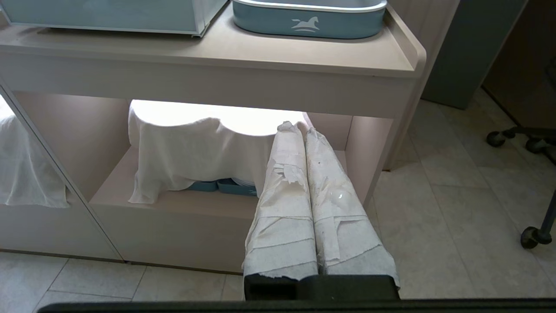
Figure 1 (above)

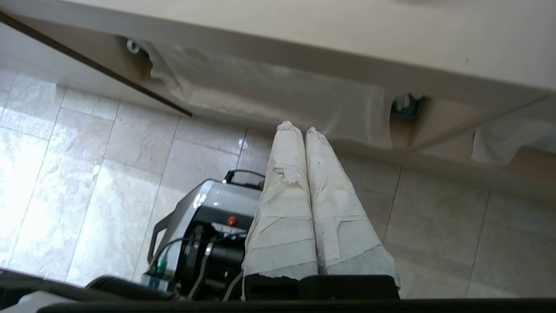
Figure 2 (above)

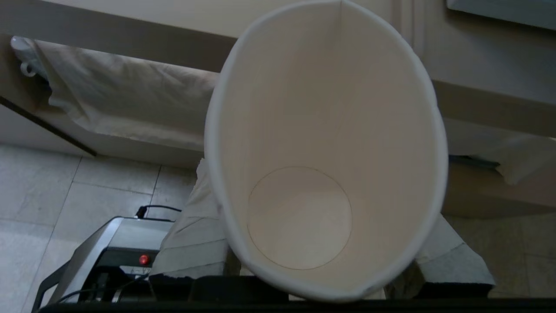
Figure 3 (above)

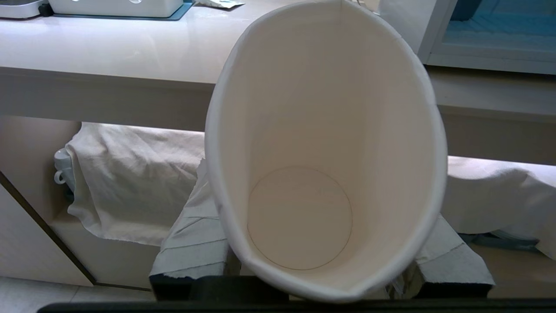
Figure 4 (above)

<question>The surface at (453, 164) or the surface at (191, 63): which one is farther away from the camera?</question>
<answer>The surface at (453, 164).</answer>
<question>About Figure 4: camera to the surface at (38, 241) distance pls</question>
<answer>85.0 cm.</answer>
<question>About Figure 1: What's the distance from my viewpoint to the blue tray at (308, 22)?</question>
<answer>57.1 cm.</answer>
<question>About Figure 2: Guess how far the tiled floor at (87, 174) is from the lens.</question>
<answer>136.5 cm.</answer>
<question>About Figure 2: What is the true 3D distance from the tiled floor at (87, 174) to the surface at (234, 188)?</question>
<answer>87.5 cm.</answer>
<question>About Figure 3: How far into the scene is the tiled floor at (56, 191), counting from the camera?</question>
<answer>113.2 cm.</answer>
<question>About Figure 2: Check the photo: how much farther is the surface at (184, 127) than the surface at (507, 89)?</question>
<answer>102.0 cm.</answer>
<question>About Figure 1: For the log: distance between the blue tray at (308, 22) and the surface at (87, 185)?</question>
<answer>80.0 cm.</answer>
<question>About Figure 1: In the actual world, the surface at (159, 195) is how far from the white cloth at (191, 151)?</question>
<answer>20.7 cm.</answer>
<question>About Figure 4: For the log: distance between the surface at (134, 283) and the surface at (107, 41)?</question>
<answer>86.0 cm.</answer>
